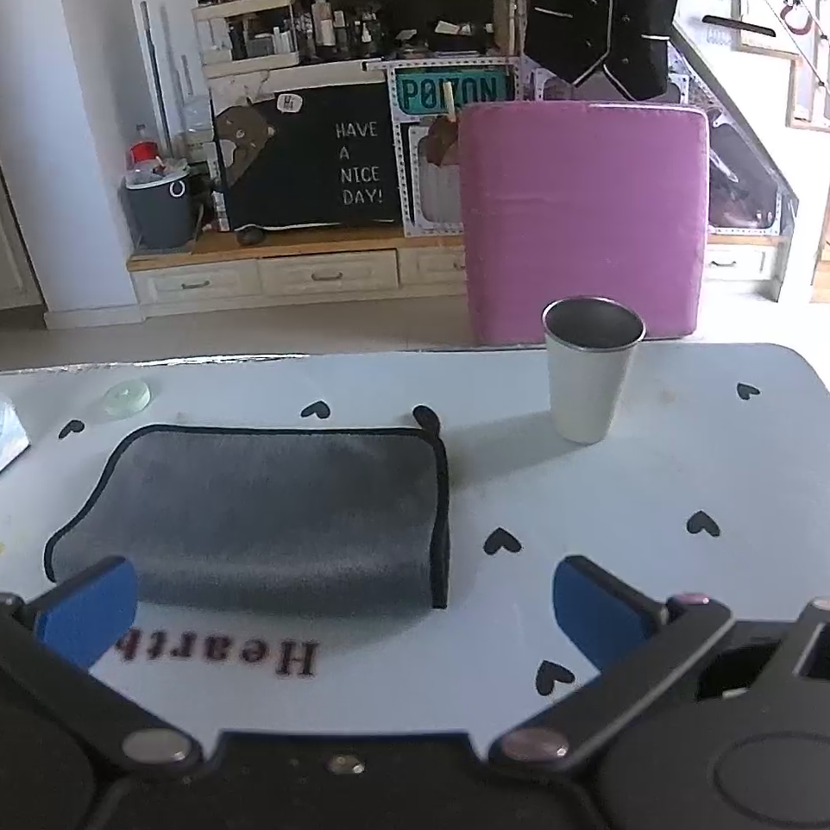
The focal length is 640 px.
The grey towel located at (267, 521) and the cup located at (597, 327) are thirty-one centimetres apart.
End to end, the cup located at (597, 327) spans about twelve centimetres.
